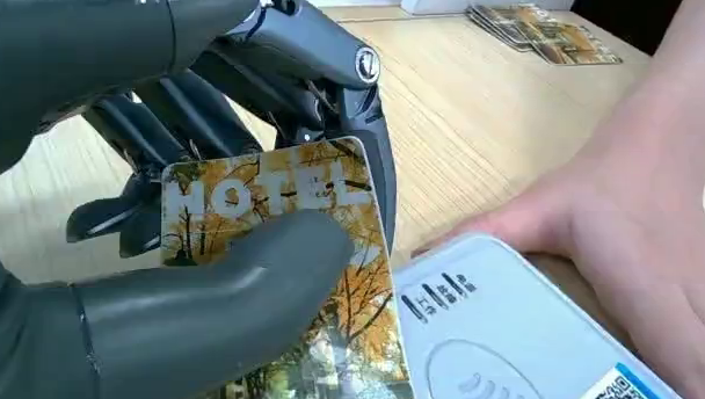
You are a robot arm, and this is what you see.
| the point at 607,237 z distance from camera | 0.179 m. |
| distance from camera to the point at 544,255 | 0.195 m. |
| camera range to the point at 660,128 | 0.222 m. |
| the point at 588,278 depth from viewpoint | 0.182 m. |
